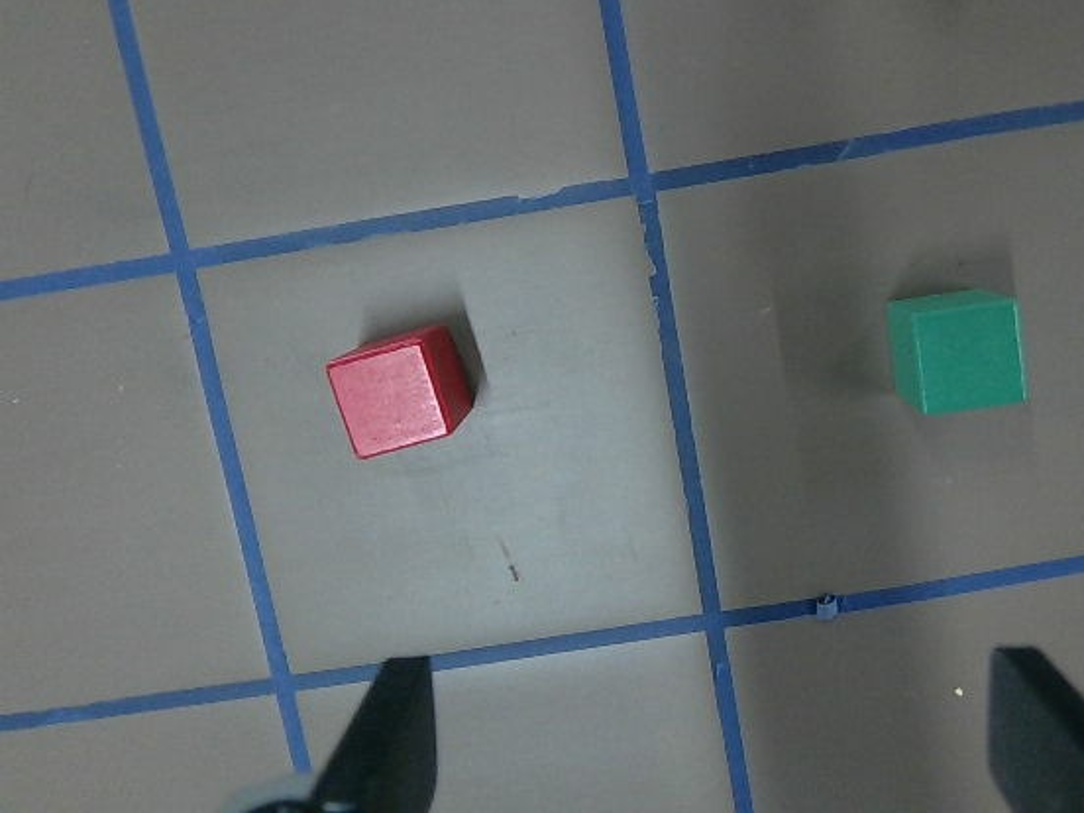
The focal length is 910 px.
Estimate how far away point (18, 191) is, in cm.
46.3
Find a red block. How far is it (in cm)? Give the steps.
Pixel: (403, 391)
Endpoints: (340, 410), (464, 372)
Span in pixels = √((464 − 340)² + (410 − 372)²) = 130 px
True span ≈ 6.5 cm
Distance = focal length × true span / span in pixels = 910 × 6.5 / 130 = 45.5 cm
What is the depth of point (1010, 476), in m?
0.48
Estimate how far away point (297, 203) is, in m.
0.46
